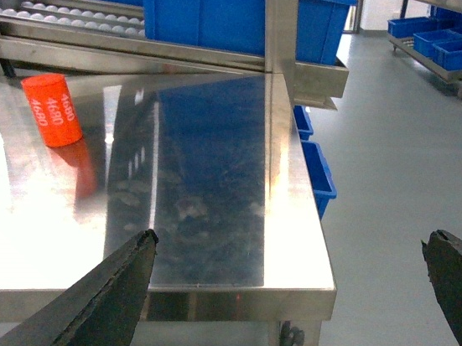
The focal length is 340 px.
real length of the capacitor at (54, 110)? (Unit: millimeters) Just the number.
91
